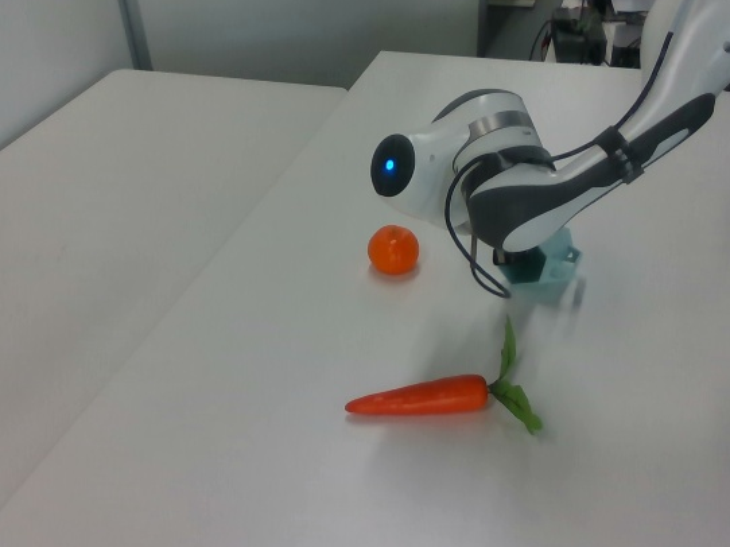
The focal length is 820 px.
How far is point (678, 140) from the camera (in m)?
0.81
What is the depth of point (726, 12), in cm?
75.6
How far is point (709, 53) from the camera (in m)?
0.77
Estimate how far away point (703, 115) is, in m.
0.79
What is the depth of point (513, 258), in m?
1.08
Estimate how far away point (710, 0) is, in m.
0.76
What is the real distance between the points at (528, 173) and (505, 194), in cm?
3.2
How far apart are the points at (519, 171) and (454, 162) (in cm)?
8.6
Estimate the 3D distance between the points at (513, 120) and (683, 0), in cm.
19.0
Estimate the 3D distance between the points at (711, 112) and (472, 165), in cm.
23.3
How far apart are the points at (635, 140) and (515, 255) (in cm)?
31.6
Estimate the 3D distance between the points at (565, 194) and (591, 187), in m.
0.03
